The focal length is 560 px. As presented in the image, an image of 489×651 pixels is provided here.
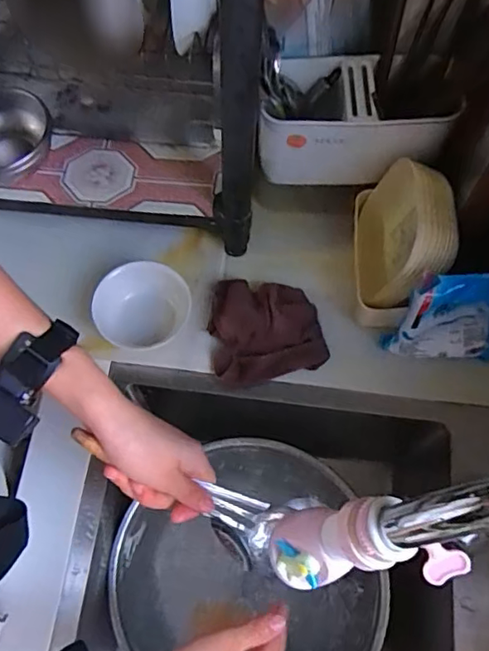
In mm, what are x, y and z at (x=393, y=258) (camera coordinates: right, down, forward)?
(164, -74, 643)

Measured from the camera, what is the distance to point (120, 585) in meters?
0.631

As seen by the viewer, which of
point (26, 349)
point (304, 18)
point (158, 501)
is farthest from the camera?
point (304, 18)

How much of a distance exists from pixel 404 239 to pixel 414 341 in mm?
115

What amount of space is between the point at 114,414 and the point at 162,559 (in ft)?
1.052

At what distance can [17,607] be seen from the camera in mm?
538

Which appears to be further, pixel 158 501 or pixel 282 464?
pixel 282 464

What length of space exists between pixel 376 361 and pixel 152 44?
44.9cm

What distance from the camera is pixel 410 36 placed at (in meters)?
0.607

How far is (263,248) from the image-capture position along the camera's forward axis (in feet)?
2.312

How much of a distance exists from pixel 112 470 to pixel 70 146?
414 mm

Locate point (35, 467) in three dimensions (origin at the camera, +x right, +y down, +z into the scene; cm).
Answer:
(-22.4, 15.2, 57.9)

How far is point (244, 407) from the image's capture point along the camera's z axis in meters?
0.647

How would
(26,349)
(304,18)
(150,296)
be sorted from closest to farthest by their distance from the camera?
1. (26,349)
2. (304,18)
3. (150,296)

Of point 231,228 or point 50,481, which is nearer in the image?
point 50,481

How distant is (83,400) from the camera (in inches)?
15.83

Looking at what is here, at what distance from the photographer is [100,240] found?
0.696 meters

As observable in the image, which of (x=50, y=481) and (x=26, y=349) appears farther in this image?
(x=50, y=481)

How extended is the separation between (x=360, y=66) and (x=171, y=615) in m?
0.636

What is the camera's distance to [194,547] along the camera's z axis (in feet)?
2.148

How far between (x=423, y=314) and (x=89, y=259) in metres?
0.390

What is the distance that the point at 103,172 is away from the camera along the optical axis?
648 millimetres

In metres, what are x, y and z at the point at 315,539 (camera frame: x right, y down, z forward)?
(0.042, 0.131, 0.342)
